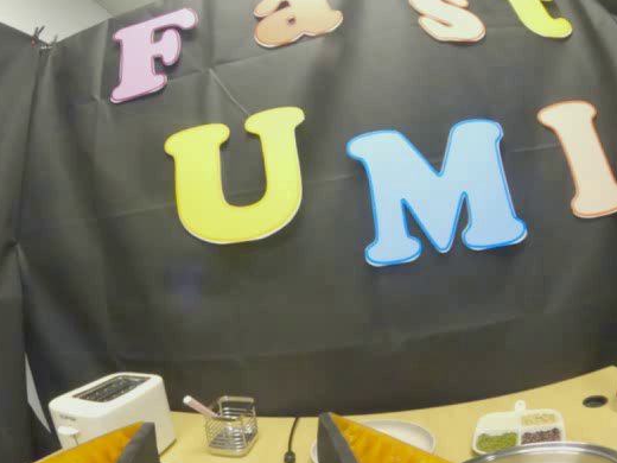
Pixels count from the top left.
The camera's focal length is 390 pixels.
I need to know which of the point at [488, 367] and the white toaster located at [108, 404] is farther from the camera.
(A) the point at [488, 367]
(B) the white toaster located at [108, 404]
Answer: (A) the point at [488, 367]
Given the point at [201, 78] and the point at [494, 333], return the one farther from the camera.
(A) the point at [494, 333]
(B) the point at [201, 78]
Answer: (B) the point at [201, 78]
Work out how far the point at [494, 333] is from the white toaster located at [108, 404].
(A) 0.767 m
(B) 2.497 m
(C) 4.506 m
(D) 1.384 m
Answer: (A) 0.767 m
